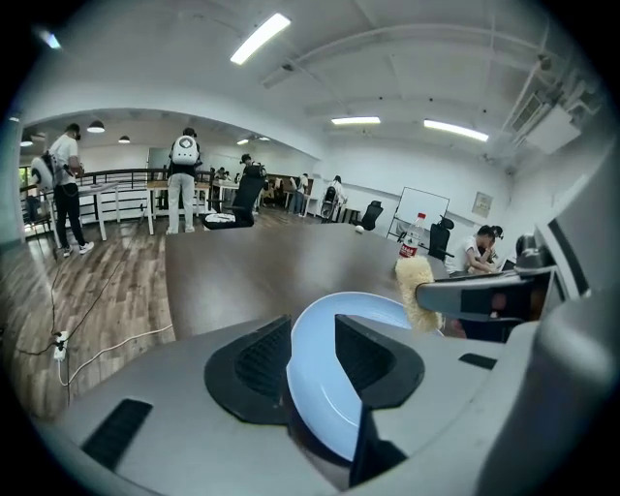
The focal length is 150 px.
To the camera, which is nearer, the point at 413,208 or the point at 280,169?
the point at 413,208

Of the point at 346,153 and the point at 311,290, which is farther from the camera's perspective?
the point at 346,153

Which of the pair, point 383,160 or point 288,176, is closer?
point 383,160

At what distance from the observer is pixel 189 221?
1.833 m

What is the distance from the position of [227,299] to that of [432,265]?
882 millimetres

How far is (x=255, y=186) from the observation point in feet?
5.199

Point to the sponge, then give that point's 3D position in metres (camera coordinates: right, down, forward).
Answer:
(411, 289), at (0.107, 0.048, 0.139)

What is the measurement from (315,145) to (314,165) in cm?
86.4

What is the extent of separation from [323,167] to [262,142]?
116.75 inches

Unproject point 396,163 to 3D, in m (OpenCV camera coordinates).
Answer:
(2.306, -2.273, 3.393)

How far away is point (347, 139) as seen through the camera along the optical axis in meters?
4.180

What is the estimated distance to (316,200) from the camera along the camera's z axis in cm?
528.0

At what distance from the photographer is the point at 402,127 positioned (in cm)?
273.2

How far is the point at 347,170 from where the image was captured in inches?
171.19

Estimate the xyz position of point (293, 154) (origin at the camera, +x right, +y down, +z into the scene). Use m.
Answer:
(-0.832, -3.805, 5.488)

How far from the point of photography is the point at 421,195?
9.943ft

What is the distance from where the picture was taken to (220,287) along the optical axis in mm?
236

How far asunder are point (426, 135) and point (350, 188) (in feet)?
8.644
